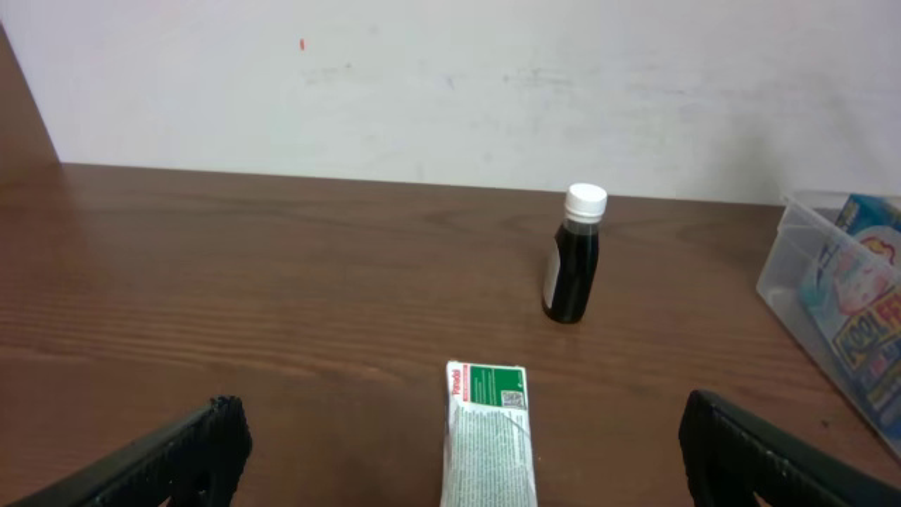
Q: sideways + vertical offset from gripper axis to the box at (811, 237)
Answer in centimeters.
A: It's 30.0 centimeters right and 8.2 centimeters down in the gripper's frame.
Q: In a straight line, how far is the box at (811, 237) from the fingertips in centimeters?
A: 41.7 centimeters in a straight line.
